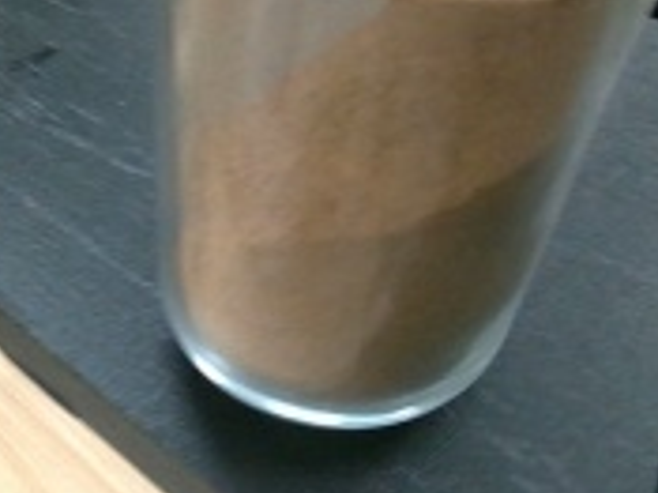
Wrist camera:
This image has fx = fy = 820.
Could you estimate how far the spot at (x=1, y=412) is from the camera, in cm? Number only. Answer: 36.3
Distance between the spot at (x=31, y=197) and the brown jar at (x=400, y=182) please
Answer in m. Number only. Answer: 0.096
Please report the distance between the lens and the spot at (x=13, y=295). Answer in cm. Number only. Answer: 14.6
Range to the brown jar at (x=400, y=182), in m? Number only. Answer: 0.100
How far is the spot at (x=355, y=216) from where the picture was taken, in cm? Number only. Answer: 10.3
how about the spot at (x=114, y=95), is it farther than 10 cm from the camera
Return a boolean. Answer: true
